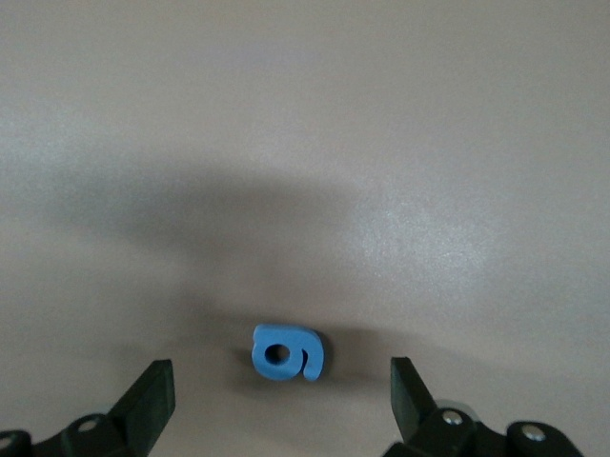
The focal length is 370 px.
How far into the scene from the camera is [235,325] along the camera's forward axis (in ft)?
0.57

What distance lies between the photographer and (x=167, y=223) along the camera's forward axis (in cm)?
17.2

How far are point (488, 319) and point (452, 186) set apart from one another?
0.07m

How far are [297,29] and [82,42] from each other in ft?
0.33

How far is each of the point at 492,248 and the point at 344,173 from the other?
77 mm

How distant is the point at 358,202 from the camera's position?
0.17 meters

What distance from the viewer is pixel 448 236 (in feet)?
0.56

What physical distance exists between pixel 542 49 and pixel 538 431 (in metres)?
0.16

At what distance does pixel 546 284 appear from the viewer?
0.563ft

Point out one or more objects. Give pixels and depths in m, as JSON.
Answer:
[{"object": "blue letter", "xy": [289, 352], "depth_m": 0.172}]

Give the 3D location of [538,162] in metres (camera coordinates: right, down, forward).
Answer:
(0.108, -0.032, 0.170)

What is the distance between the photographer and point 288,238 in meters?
0.17

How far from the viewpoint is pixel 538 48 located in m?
0.17

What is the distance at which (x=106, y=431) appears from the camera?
3.95 inches

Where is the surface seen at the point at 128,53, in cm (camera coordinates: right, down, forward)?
(-8.3, -8.2, 17.0)
